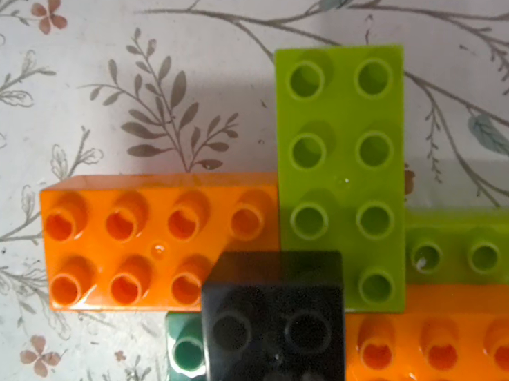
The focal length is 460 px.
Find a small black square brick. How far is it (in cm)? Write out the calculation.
Location: (275, 326)
Edge pixels: (205, 341), (344, 335)
Apparent size = √((344 - 205)² + (341 - 335)²) = 139 px
Real size ≈ 2.9 cm
Distance from the camera = focal length · real size / apparent size = 460 · 2.9 / 139 = 9.6 cm
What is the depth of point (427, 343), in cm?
11.4
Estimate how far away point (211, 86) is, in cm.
15.8
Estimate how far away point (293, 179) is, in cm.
11.3
